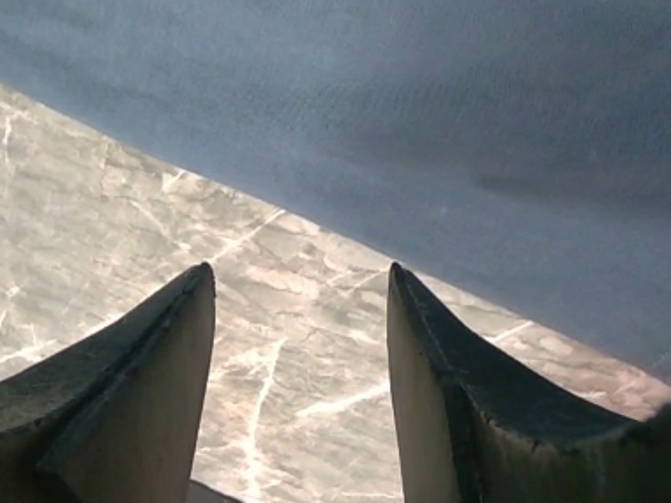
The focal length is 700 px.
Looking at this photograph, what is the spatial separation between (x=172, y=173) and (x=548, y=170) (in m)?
0.111

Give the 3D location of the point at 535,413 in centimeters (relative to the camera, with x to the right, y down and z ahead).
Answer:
(2.1, 1.7, 7.5)

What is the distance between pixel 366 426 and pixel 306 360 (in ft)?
0.138

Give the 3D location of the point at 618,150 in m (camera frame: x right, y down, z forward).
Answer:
(0.065, -0.023, 0.158)

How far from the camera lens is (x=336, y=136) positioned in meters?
0.176

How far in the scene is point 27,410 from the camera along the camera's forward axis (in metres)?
0.074

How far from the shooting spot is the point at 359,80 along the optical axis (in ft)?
0.536

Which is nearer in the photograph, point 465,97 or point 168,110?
point 465,97

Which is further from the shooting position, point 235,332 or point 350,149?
point 235,332

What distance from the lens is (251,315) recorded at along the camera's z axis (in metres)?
0.251

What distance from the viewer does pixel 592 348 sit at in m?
0.215

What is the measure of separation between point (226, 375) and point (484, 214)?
0.472 ft

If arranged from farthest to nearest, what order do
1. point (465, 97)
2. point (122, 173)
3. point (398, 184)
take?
point (122, 173)
point (398, 184)
point (465, 97)

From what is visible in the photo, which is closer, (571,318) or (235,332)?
(571,318)

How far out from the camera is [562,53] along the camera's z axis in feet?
0.482

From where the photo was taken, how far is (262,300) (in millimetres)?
243

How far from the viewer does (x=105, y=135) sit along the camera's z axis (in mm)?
197

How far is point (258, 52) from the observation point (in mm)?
165

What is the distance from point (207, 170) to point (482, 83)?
82 mm

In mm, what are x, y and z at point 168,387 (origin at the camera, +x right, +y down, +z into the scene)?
(-26, 21, 110)

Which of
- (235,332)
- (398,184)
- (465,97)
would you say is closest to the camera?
(465,97)

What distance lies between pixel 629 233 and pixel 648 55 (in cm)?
4.7

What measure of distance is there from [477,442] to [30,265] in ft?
0.803
